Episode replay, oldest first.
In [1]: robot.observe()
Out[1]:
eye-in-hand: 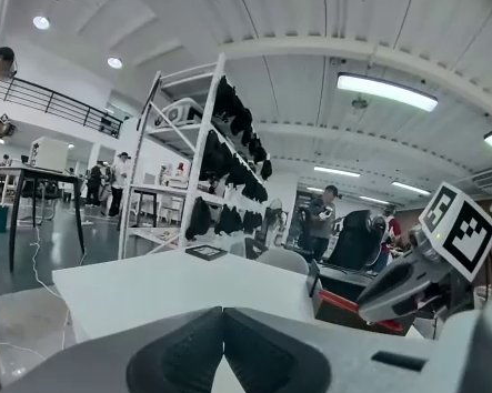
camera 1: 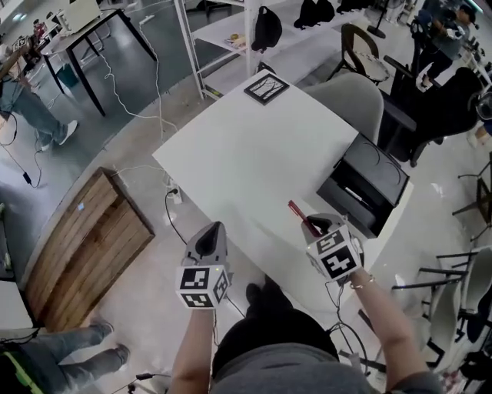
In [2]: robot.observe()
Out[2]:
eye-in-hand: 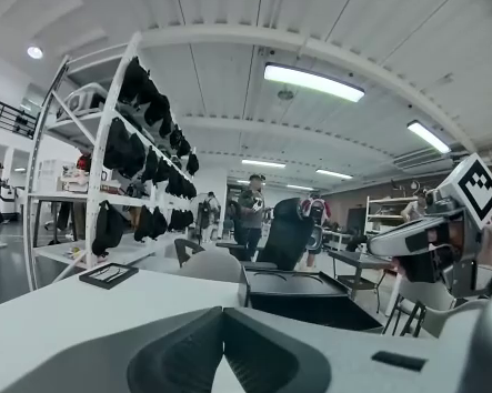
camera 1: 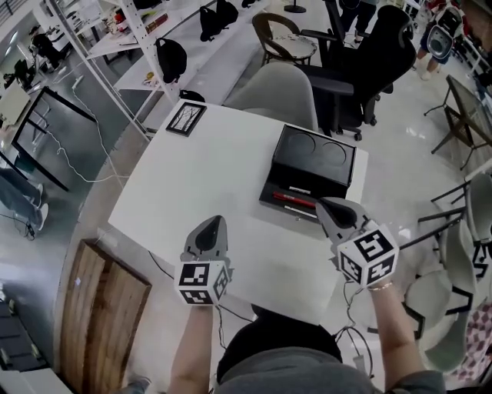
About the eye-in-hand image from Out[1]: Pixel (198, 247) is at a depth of 0.632 m.
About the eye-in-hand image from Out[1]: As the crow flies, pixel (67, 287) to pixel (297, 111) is 3.443 m.
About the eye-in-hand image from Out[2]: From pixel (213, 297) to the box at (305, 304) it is 0.222 m.
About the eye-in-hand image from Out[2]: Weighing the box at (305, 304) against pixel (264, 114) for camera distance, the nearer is the box at (305, 304).
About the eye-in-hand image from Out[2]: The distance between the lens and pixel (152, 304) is 0.280 m.
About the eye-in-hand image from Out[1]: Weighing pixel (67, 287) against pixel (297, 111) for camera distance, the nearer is pixel (67, 287).
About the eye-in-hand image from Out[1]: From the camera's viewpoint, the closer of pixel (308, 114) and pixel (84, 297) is pixel (84, 297).
